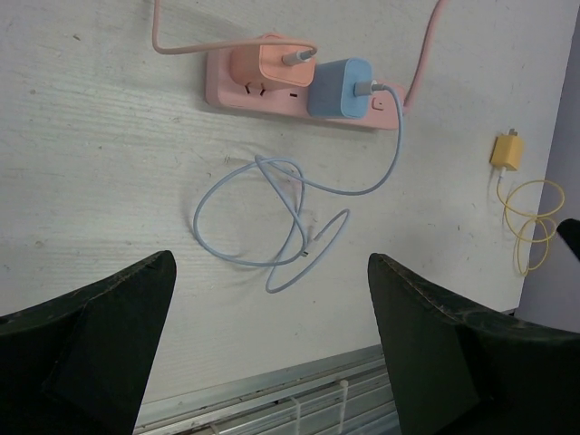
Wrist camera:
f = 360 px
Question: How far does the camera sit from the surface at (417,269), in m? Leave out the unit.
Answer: 0.469

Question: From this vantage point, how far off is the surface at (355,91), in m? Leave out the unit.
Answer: 0.261

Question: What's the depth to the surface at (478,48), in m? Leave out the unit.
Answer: 0.465

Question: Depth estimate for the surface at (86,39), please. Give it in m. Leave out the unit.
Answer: 0.222

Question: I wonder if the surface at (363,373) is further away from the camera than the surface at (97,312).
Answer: Yes

